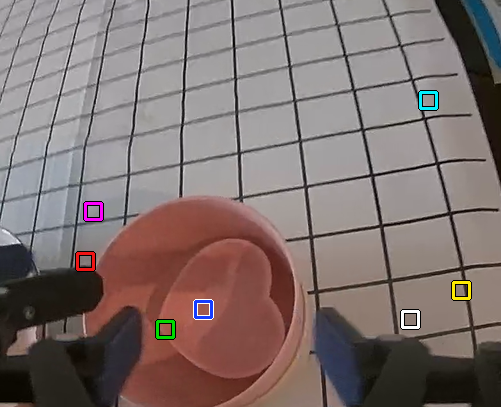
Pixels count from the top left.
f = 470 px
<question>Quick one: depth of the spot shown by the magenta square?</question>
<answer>14.7 inches from the camera.</answer>
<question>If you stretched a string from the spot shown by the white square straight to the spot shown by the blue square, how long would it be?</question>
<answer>Looks like 4.9 inches.</answer>
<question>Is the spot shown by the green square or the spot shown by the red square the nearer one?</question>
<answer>It's the spot shown by the green square.</answer>
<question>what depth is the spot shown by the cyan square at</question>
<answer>Depth: 13.1 inches.</answer>
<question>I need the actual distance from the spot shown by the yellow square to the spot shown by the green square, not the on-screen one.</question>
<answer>I get 7.0 inches.</answer>
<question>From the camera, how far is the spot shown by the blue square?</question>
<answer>The spot shown by the blue square sits about 9.9 inches away.</answer>
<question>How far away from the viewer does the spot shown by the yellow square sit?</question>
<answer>It's 10.6 inches away.</answer>
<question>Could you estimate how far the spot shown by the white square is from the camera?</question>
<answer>I'd estimate 10.7 inches.</answer>
